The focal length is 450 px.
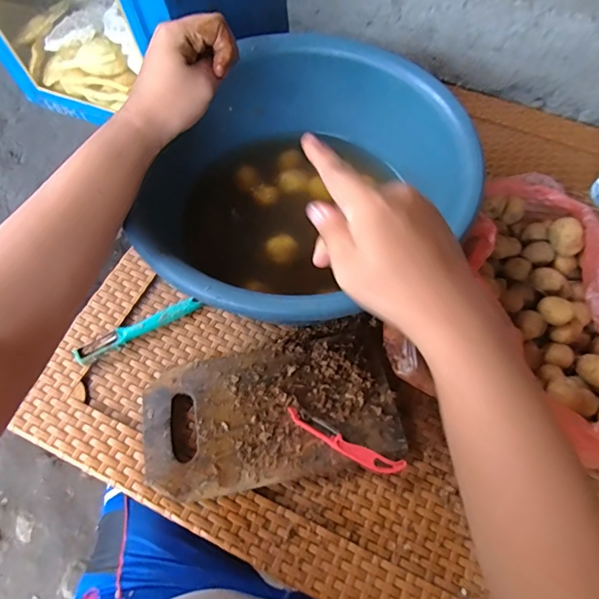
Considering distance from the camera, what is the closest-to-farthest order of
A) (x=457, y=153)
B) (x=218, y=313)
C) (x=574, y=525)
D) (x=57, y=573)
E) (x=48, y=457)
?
(x=574, y=525)
(x=457, y=153)
(x=218, y=313)
(x=57, y=573)
(x=48, y=457)

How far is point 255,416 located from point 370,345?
0.166m

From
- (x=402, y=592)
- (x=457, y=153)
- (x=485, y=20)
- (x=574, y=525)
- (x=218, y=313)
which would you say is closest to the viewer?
(x=574, y=525)

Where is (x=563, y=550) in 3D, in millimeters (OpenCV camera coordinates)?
(154, 146, 259)

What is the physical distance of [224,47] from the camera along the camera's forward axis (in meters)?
0.408

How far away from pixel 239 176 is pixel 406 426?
0.399 m

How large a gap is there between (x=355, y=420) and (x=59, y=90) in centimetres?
82.3

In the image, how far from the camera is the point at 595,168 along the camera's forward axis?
70.8cm

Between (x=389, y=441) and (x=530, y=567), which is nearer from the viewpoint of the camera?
(x=530, y=567)

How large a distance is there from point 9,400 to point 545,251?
59.5 centimetres

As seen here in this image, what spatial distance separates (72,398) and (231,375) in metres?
0.194

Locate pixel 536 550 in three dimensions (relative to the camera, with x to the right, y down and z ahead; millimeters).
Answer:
(142, 150, 267)

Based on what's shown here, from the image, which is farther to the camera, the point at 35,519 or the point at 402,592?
the point at 35,519

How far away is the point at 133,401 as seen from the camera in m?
0.538

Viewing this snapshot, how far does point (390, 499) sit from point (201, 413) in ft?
0.753

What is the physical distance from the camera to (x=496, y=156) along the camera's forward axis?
2.401 ft

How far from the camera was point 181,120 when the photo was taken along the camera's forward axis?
16.39 inches

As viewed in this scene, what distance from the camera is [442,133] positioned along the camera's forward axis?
508 millimetres

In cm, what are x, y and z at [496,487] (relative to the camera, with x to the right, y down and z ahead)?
(12.5, 11.9, 28.2)

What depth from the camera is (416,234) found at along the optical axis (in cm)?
28.1

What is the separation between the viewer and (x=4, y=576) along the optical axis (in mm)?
1083

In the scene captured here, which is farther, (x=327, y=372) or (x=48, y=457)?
(x=48, y=457)

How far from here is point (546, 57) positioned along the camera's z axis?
72.1 centimetres
